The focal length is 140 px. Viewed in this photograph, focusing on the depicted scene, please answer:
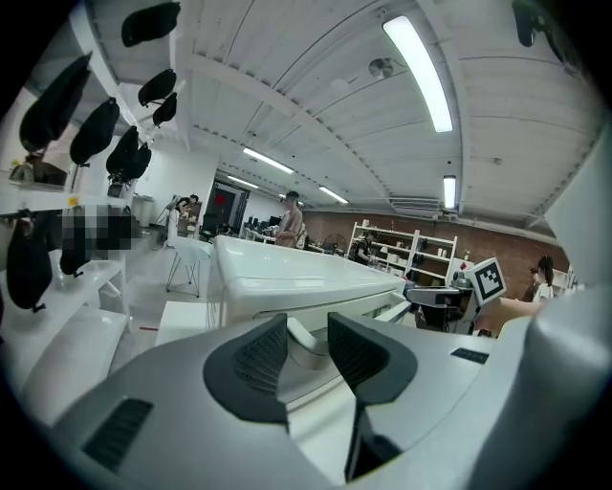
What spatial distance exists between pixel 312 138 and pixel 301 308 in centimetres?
292.7

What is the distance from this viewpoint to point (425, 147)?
1.570 m

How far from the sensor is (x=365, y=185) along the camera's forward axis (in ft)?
11.557

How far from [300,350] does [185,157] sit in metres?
4.917

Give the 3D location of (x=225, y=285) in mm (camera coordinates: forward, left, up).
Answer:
(108, 68, -36)

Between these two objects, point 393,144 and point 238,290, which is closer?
point 238,290

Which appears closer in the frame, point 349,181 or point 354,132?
point 354,132

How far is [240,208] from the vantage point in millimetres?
4677

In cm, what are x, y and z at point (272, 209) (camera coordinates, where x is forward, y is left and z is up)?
(477.1, 120.3, 116.2)

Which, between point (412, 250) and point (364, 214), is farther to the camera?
point (364, 214)

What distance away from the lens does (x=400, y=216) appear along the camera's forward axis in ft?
12.148

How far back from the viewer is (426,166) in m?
1.937

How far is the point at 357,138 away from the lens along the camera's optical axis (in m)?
1.991

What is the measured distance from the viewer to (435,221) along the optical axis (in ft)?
9.808

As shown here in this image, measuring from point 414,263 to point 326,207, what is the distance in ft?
11.272

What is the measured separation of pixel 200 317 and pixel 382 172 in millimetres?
3582

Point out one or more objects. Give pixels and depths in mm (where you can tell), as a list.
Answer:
- toaster oven [287, 273]
- white handle [304, 340]: 104 mm

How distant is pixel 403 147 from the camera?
179.9 cm
